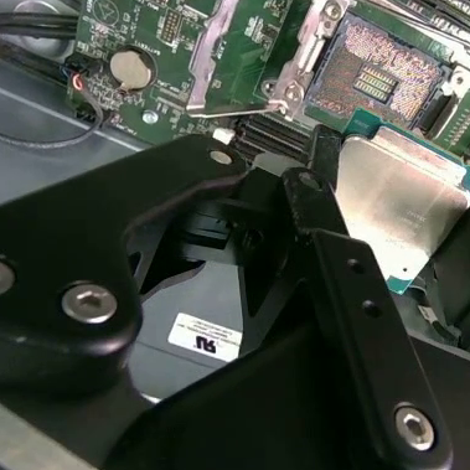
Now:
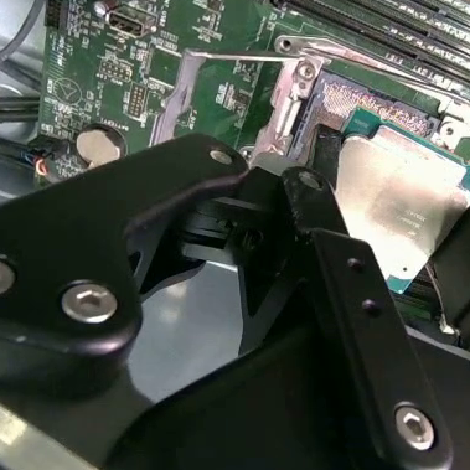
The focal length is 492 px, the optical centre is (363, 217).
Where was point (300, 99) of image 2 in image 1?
[324, 38]
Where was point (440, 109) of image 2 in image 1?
[453, 59]
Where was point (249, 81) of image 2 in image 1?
[278, 16]
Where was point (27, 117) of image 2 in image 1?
[64, 34]
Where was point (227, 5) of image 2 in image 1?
out of view
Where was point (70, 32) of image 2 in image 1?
out of view
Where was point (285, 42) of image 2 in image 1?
out of view
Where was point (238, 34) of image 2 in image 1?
out of view
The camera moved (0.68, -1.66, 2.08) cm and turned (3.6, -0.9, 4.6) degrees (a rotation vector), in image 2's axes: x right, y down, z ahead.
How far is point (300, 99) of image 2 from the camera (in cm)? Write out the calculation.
Match in image 1: (324, 38)
Lens distortion: small
Corrected for the turn = (324, 38) rotated by (-3.6, 0.9, -4.6) degrees = (320, 76)
Disparity in y = 76 - 99 = -23 px
Pixels from centre = 76 - 217 = -141 px
Depth = (focal length * move down - pixels from centre * move ahead) / disparity = (492 * (-1.66) - (-141) * 2.08) / (-23) = (-816.72 - (-293.28)) / (-23) = -523.44 / (-23) = 22.8 cm
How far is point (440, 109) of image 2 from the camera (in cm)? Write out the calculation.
Match in image 1: (453, 59)
Lens distortion: small
Corrected for the turn = (453, 59) rotated by (-3.6, 0.9, -4.6) degrees = (448, 85)
Disparity in y = 85 - 109 = -24 px
Pixels from centre = 85 - 217 = -132 px
Depth = (focal length * move down - pixels from centre * move ahead) / disparity = (492 * (-1.66) - (-132) * 2.08) / (-24) = (-816.72 - (-274.56)) / (-24) = -542.16 / (-24) = 22.6 cm
